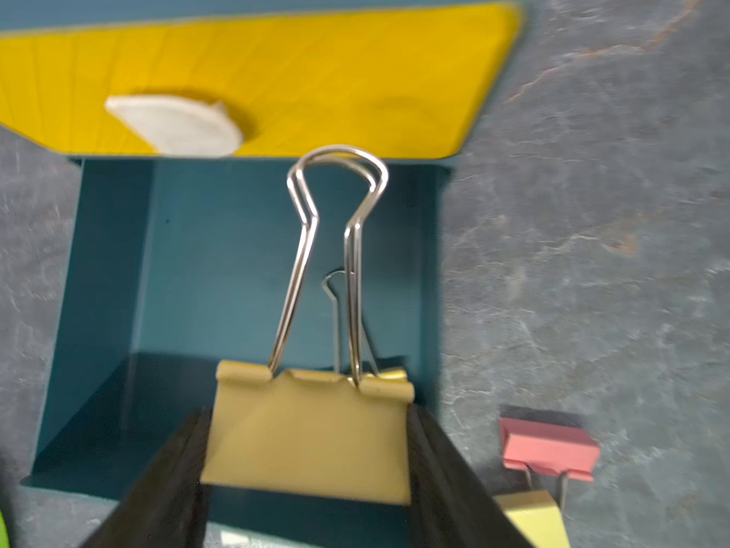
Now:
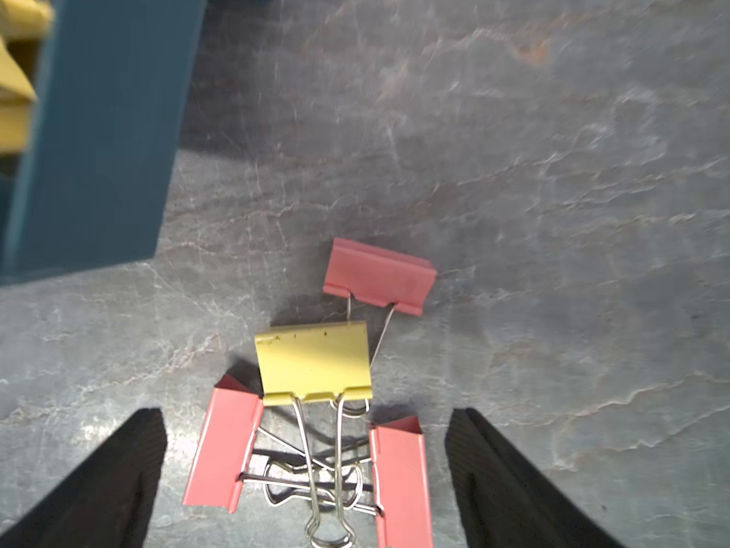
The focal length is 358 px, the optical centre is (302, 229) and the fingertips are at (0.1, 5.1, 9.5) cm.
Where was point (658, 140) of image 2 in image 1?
out of view
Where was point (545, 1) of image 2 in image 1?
[621, 205]
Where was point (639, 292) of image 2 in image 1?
out of view
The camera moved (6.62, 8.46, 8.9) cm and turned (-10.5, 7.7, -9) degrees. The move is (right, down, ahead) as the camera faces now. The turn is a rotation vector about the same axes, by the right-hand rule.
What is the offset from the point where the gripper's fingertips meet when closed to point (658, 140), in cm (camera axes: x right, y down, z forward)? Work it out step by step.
Same point in image 1: out of view, so can't triangulate
Estimated depth ≈ 18.9 cm
Right of the camera ≈ 18.9 cm
Down from the camera ≈ -4.3 cm
From the fingertips = (right, down, depth) - fingertips = (18.9, -4.3, 18.9) - (0.1, 5.1, 9.5) = (18.8, -9.4, 9.4) cm
Between the fingers? no
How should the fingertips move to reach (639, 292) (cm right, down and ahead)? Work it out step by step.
Same point in image 1: out of view, so can't triangulate
Estimated depth ≈ 18.3 cm
Right of the camera ≈ 17.3 cm
Down from the camera ≈ 3.0 cm
From the fingertips = (right, down, depth) - fingertips = (17.3, 3.0, 18.3) - (0.1, 5.1, 9.5) = (17.2, -2.1, 8.8) cm
Between the fingers? no
